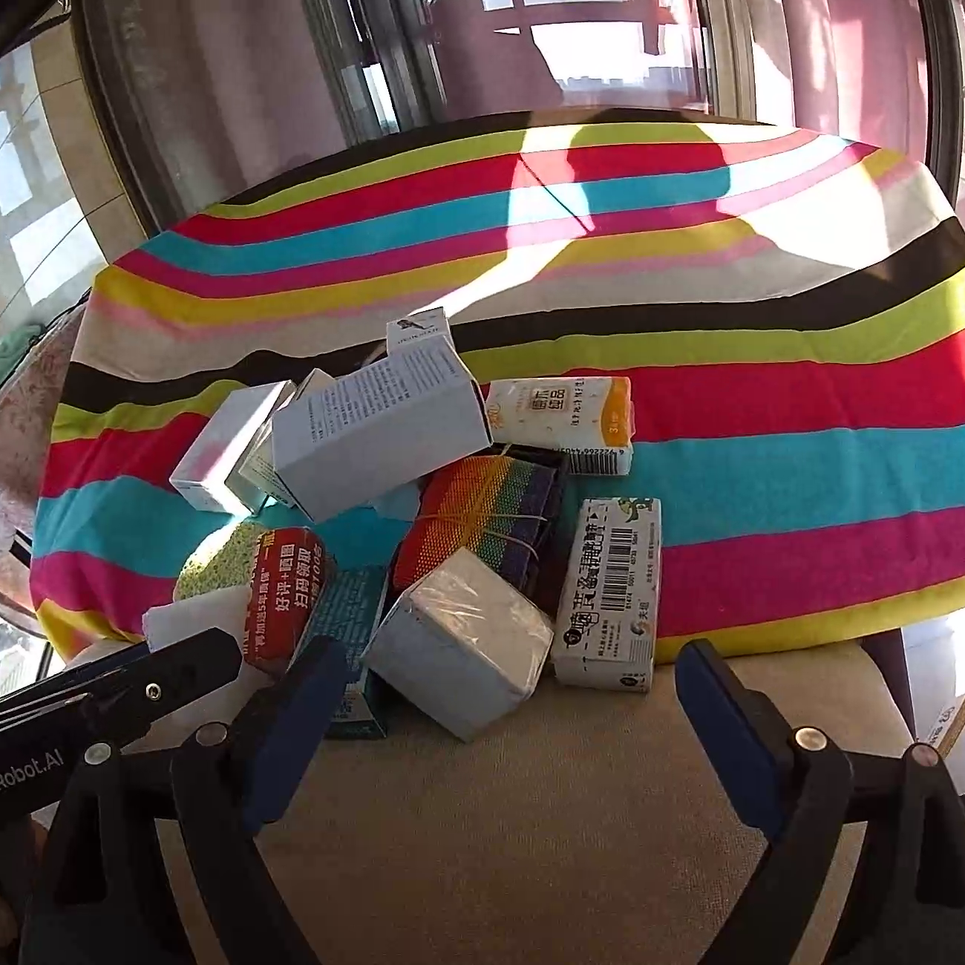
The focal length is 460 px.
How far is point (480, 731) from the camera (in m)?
0.12
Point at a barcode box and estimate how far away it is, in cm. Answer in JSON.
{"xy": [605, 638], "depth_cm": 14.0}
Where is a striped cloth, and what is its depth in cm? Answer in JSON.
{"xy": [840, 447], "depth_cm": 20.1}
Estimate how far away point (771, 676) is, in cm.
14.8
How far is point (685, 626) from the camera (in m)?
0.17
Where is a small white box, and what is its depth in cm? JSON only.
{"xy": [461, 641], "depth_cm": 11.7}
